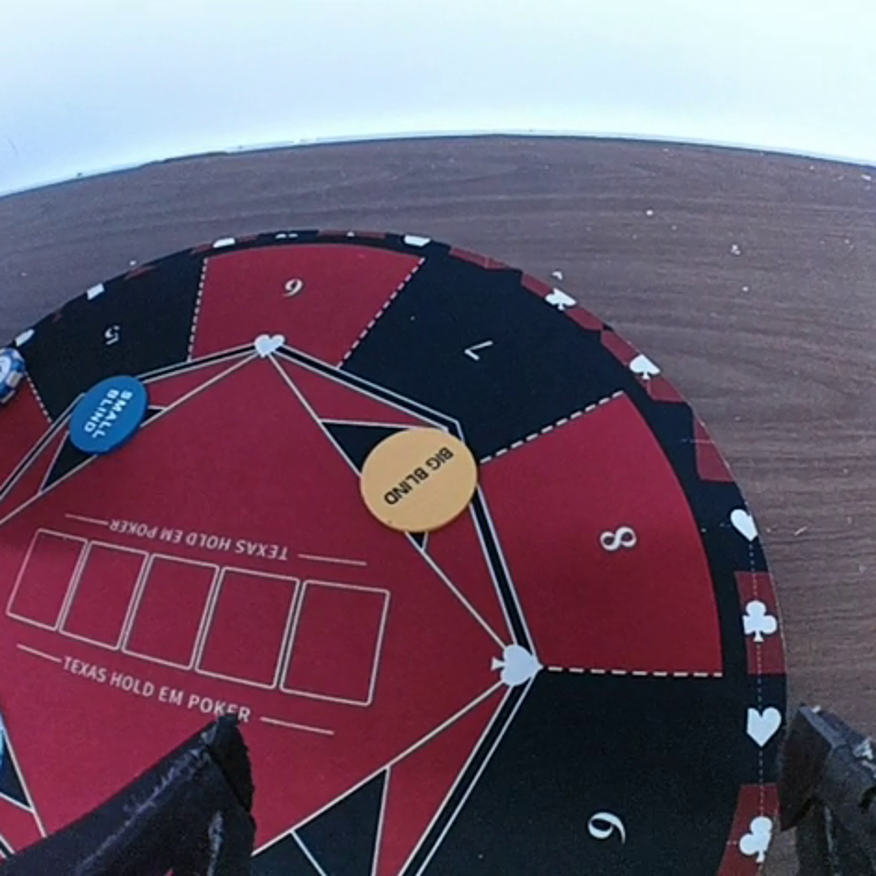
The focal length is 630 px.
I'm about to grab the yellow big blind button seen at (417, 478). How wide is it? I'd put it at 4.8 cm.
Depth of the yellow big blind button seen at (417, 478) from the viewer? That's 25.8 cm.
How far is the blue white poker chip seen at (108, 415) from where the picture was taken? Looks like 27.9 cm.
